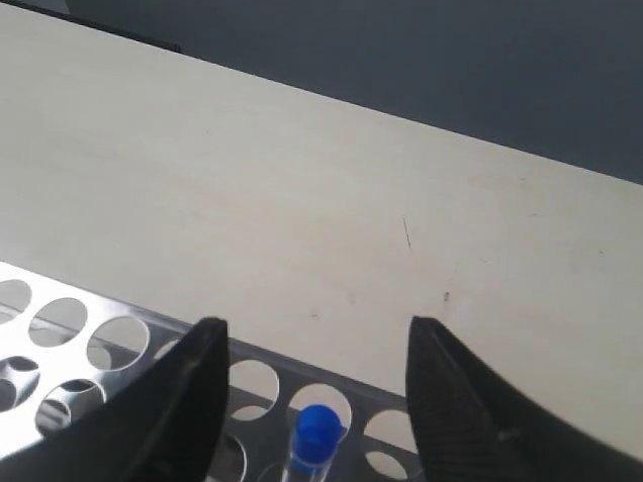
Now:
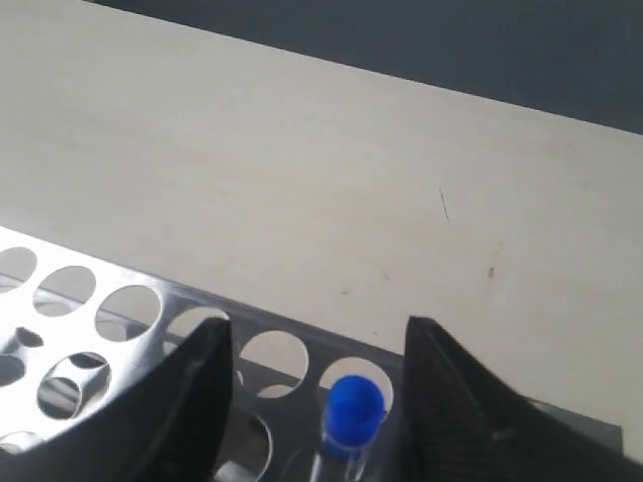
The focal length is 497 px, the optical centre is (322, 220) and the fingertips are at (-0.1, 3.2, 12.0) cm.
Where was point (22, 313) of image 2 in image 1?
[19, 343]
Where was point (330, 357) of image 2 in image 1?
[298, 384]
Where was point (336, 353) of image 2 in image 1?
[304, 380]
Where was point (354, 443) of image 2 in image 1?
[316, 460]
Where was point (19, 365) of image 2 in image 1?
[15, 392]
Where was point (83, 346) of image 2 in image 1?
[74, 374]
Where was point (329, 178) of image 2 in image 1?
[300, 205]
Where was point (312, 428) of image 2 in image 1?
[282, 447]
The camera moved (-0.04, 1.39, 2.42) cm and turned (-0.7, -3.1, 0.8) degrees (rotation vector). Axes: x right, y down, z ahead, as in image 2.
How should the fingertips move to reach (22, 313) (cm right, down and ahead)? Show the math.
Same point in image 1: (19, 343)
Lens distortion: small
With the camera's turn undone = (19, 343) rotated by (0.7, 3.1, -0.8) degrees = (57, 337)
Disparity in x = 57 - 22 = 35 px
Pixels from centre = 57 - 322 = -265 px
Depth = (focal length * move right - pixels from centre * move ahead) / disparity = (497 * (-0.04) - (-265) * 2.42) / 35 = (-19.88 - (-641.3)) / 35 = 621.42 / 35 = 17.8 cm
Right of the camera ~ -10.6 cm
Down from the camera ~ 3.3 cm
Offset = (right, down, depth) - fingertips = (-10.6, 3.3, 17.8) - (-0.1, 3.2, 12.0) = (-10.5, 0.1, 5.8) cm
Between the fingers? no
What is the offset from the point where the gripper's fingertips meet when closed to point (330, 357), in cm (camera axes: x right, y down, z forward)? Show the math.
Same point in image 1: (298, 384)
Lens distortion: small
With the camera's turn undone = (298, 384) rotated by (0.7, 3.1, -0.8) degrees = (327, 377)
Disparity in y = 377 - 357 = 20 px
Pixels from centre = 377 - 220 = 157 px
Depth = (focal length * move down - pixels from centre * move ahead) / disparity = (497 * 1.39 - 157 * 2.42) / 20 = (690.83 - 379.94) / 20 = 310.89 / 20 = 15.5 cm
Right of the camera = (x - centre x) * depth / focal length = (330 - 322) * 15.5 / 497 = 0.2 cm
Down from the camera = (y - centre y) * depth / focal length = (357 - 220) * 15.5 / 497 = 4.3 cm
Offset = (right, down, depth) - fingertips = (0.2, 4.3, 15.5) - (-0.1, 3.2, 12.0) = (0.3, 1.1, 3.5) cm
Between the fingers? no
